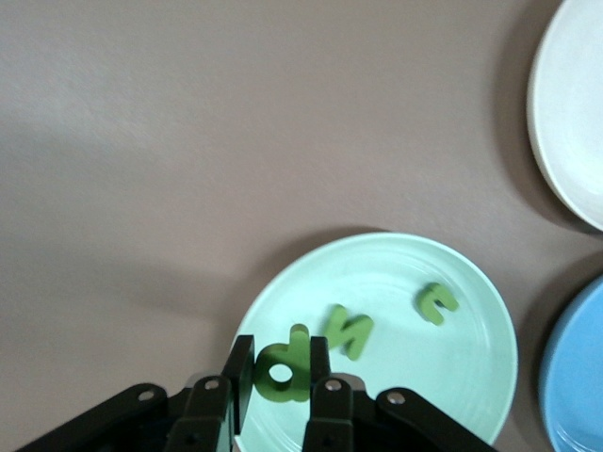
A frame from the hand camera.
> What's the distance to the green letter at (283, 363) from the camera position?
Its depth is about 0.149 m.
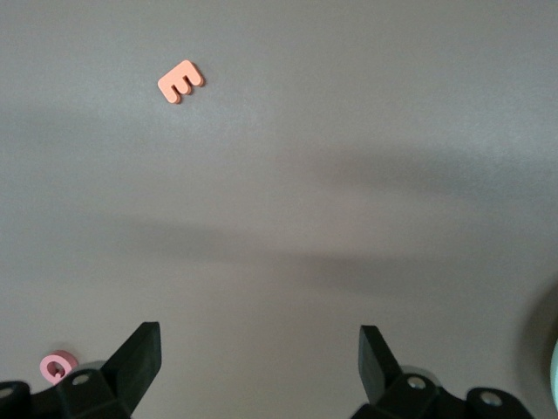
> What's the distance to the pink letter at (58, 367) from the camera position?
Its depth is about 0.331 m.
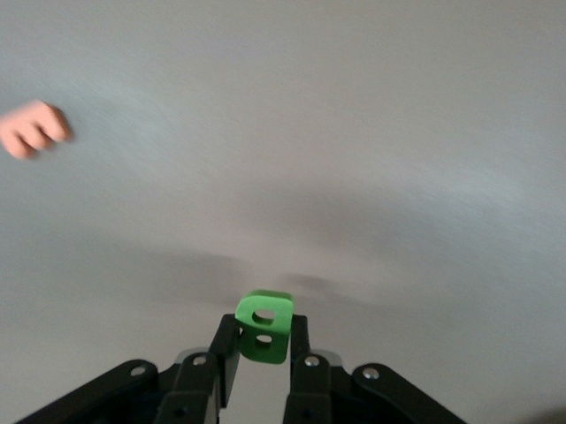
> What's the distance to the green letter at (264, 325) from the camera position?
Its depth is about 0.144 m.
